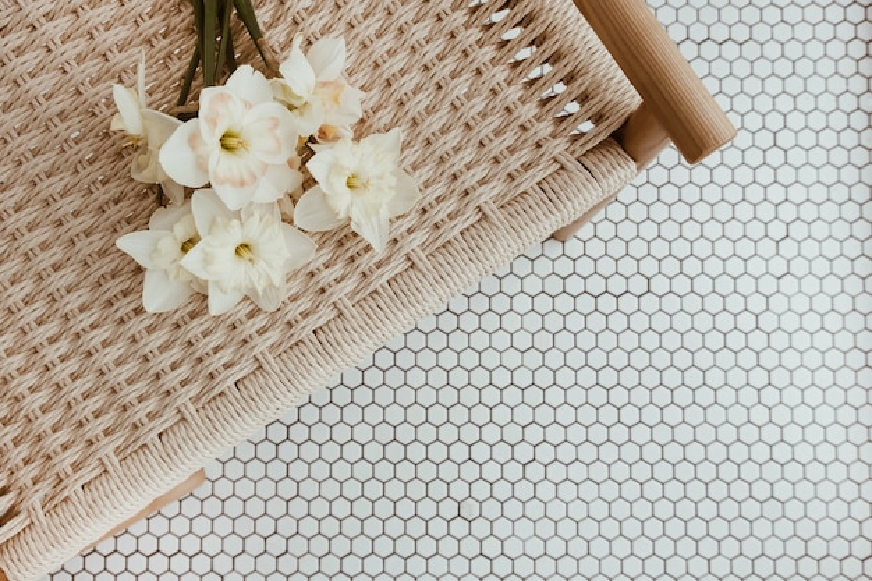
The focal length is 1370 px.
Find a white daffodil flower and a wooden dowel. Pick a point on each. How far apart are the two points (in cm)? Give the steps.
White daffodil flower: pixel (145, 134), depth ≈ 78.7 cm
Wooden dowel: pixel (642, 137), depth ≈ 83.2 cm
Gap in the image plane ≈ 29.4 cm
Depth gap = 83.2 − 78.7 = 4.5 cm
Distance = √(gap in the image plane² + depth gap²) = √(29.4² + 4.5²) = 29.7 cm
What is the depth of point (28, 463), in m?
0.818
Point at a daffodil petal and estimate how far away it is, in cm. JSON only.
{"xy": [185, 156], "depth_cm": 76.4}
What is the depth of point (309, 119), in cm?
78.6
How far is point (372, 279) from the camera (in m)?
0.828
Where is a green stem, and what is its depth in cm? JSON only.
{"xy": [188, 78], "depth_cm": 81.6}
